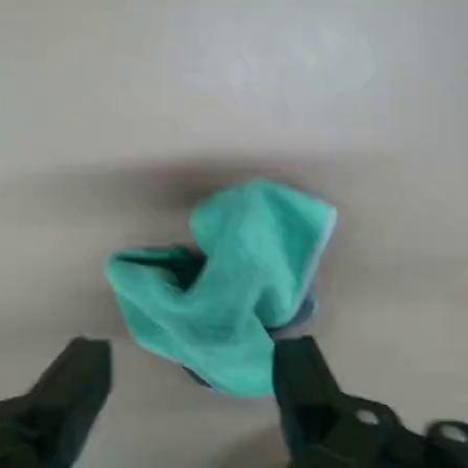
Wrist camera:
The width across the green terry cloth works out to 9.5 cm.
Seen from the camera, the green terry cloth lies at a depth of 21.1 cm.
